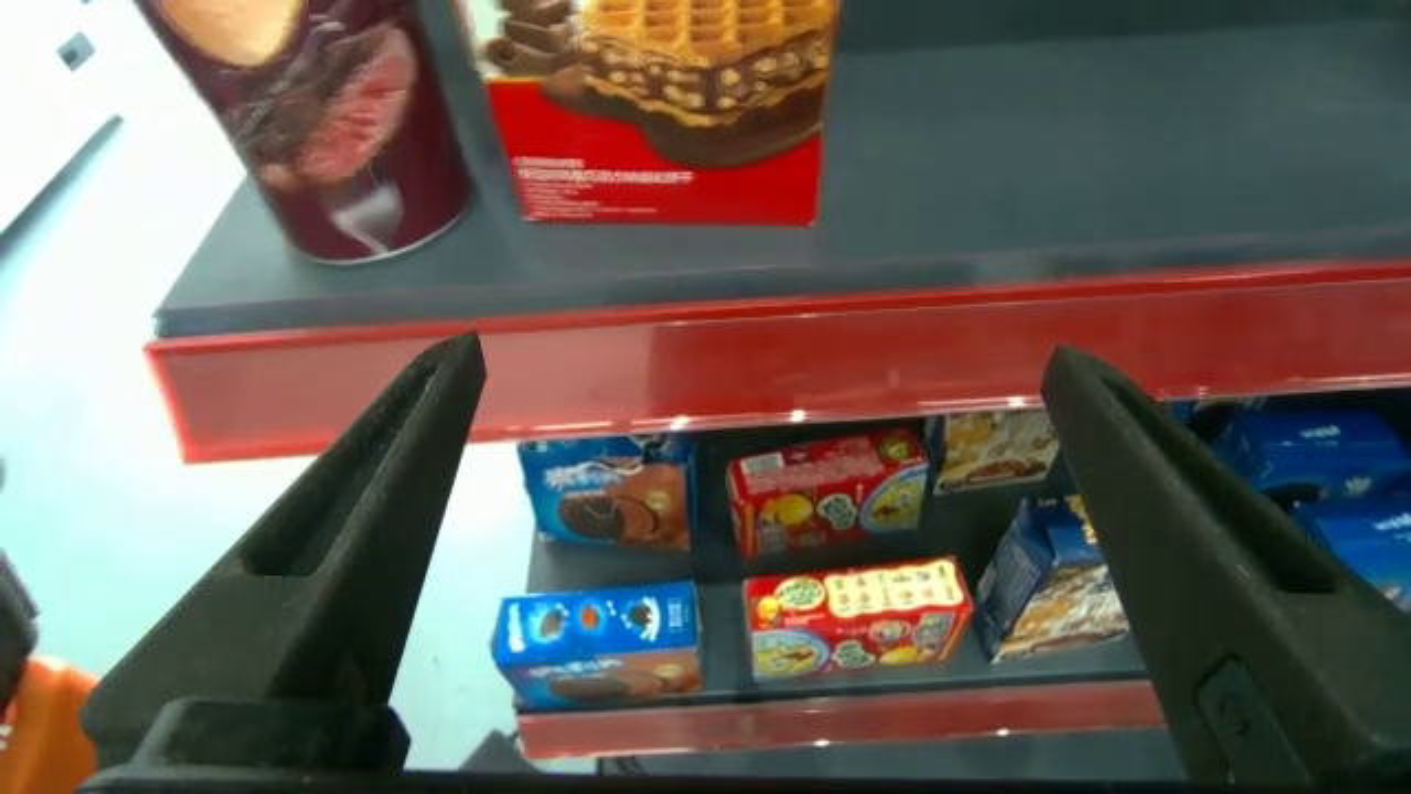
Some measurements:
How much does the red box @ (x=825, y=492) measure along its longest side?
That's around 14.1 cm.

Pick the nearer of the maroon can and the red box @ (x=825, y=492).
The nearer one is the maroon can.

